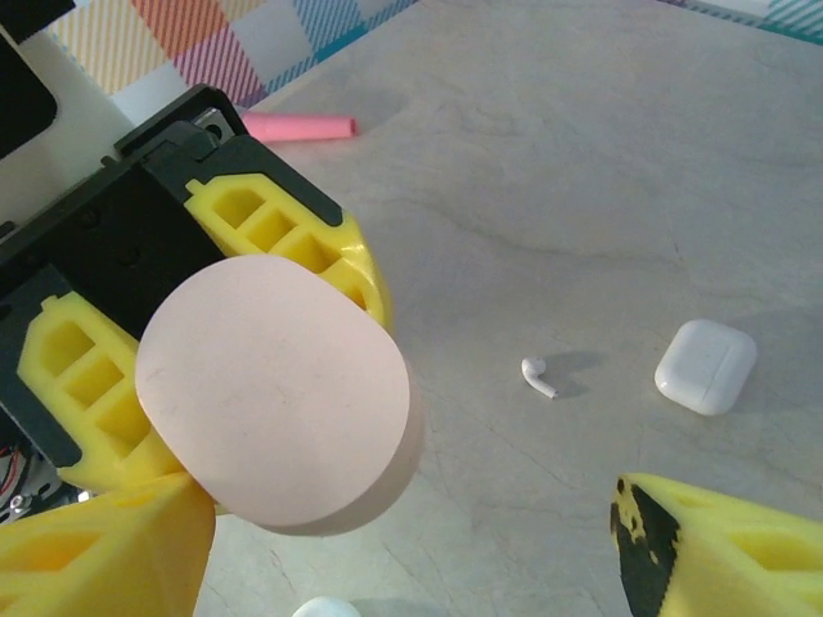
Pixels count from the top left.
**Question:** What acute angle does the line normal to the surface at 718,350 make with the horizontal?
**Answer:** 87°

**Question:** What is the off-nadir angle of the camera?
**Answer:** 37°

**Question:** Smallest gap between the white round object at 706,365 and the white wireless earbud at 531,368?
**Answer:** 0.059 metres

